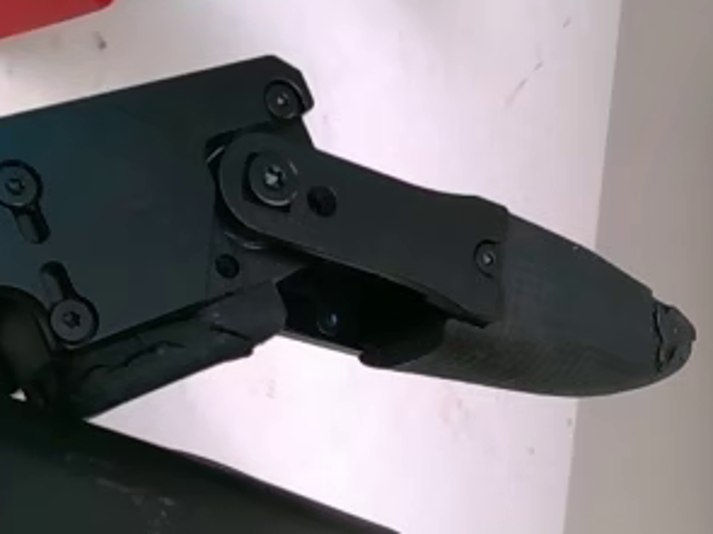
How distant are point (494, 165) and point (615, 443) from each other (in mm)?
364

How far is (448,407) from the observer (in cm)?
53.2

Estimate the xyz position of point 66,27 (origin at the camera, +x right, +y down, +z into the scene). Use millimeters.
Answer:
(-82, -67, 269)

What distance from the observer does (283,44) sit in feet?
1.241

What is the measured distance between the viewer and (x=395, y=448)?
1.530 feet

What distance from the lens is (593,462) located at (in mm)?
853

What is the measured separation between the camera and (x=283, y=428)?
0.373 metres

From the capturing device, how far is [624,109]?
104.6 centimetres

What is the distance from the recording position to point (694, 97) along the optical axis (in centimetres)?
102.6

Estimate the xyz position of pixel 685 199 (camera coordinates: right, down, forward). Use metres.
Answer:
(0.331, -0.068, 0.966)

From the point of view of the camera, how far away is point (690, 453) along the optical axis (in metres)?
0.832

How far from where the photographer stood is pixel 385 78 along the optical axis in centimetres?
46.6

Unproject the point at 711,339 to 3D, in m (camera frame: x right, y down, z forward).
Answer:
(0.328, 0.067, 0.879)
